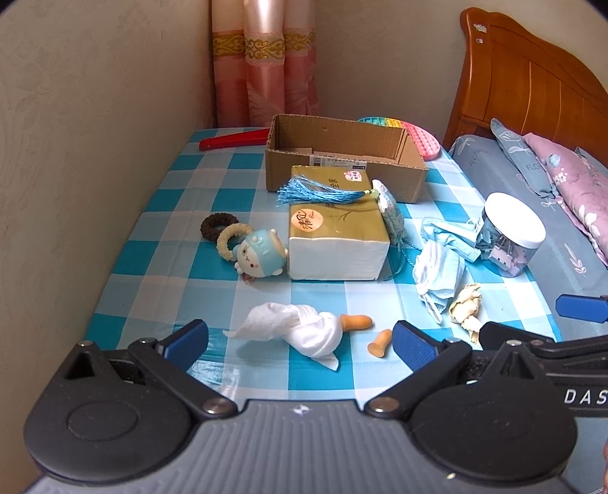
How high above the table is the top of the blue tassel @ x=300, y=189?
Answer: 7.0 centimeters
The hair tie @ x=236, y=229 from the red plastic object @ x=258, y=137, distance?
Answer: 27.0 centimeters
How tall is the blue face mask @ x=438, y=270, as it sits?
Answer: 3.6 centimeters
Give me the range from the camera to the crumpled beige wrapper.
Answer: 24.7 centimeters
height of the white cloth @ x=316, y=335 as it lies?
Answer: 4.4 centimeters
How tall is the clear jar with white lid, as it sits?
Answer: 7.1 centimeters
